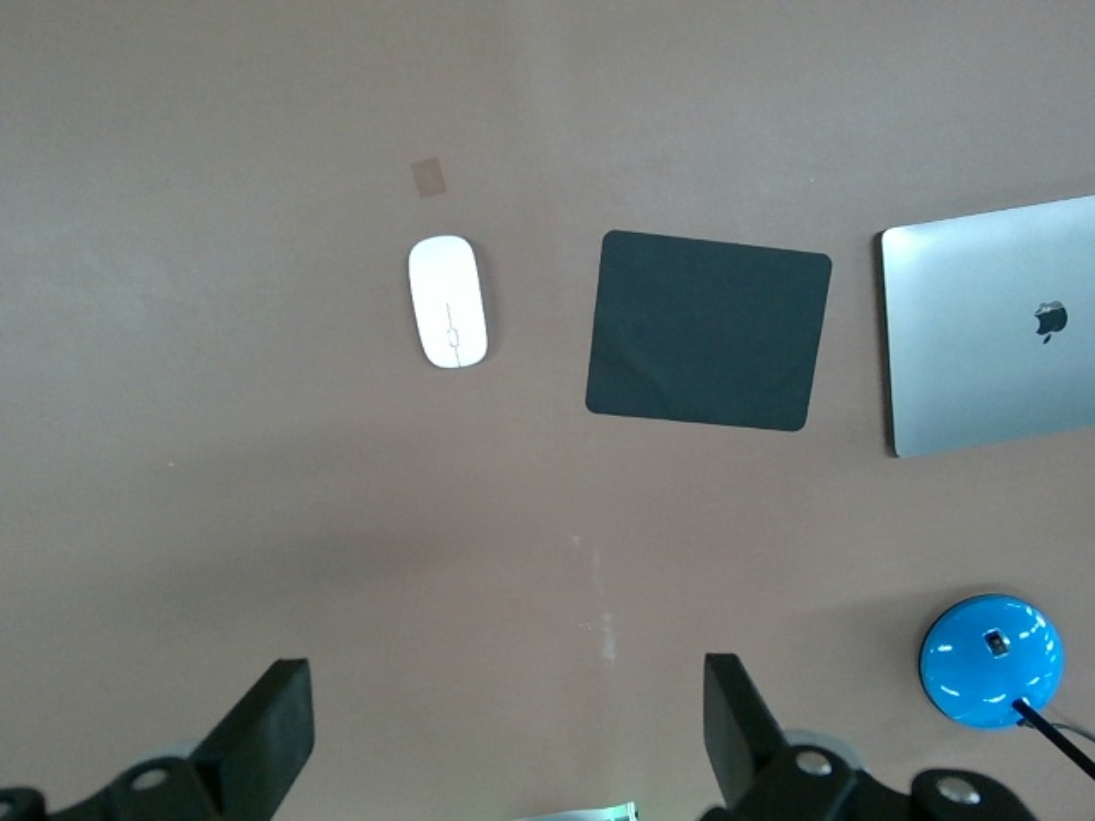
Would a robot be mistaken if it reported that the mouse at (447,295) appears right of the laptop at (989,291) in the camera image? Yes.
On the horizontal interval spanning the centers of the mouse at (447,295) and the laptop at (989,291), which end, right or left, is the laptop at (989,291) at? Right.
